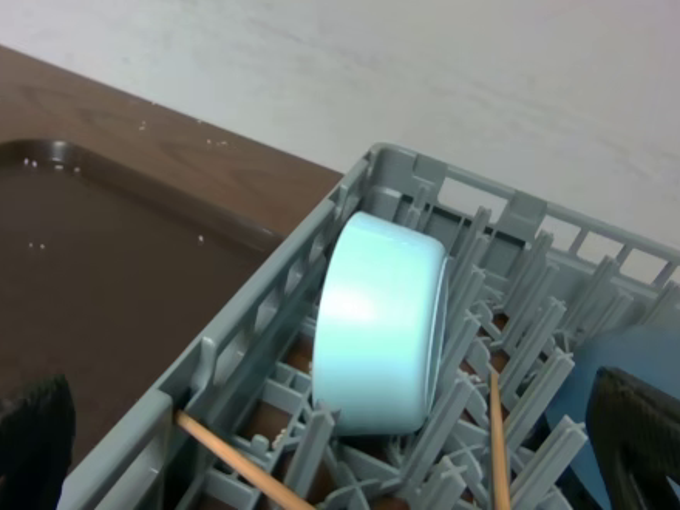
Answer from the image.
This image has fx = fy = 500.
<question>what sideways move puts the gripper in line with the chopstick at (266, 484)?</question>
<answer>left: 2.4 centimeters</answer>
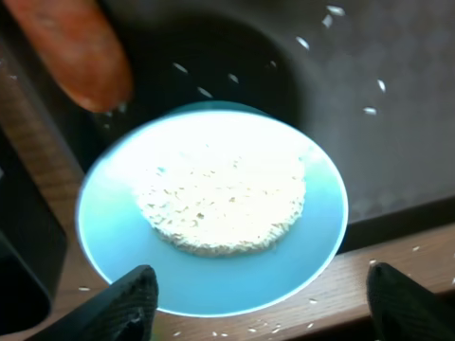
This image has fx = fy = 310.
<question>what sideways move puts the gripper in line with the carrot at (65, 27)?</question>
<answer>left: 7.2 centimeters</answer>
